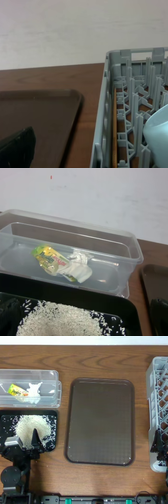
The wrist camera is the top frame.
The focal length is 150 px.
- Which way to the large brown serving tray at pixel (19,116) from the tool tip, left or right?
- Left.
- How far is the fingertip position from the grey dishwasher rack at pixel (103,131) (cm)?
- 11.6 centimetres.
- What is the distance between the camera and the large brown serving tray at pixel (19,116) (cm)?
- 37.1 centimetres.
